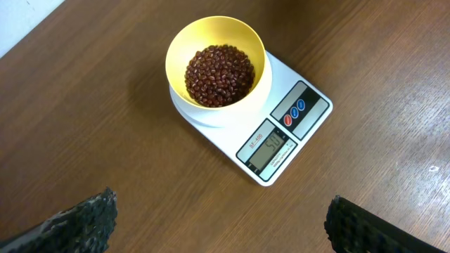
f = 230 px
Question: Approach-axis distance from fingertips to the bowl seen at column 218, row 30, please. Answer in cm. Roughly is fine. Number only.
Answer: 25

Question: aim check on the bowl, tolerance 2.3 cm
Answer: No.

Question: how much left or right till im lined up with the scale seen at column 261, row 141
Answer in cm. Roughly is fine. Number only. Use signs: + is right.
Answer: 5

Question: Quick check: fingertips to the scale, along the approach axis, how far, in cm? Roughly is fine. Number only.
Answer: 20

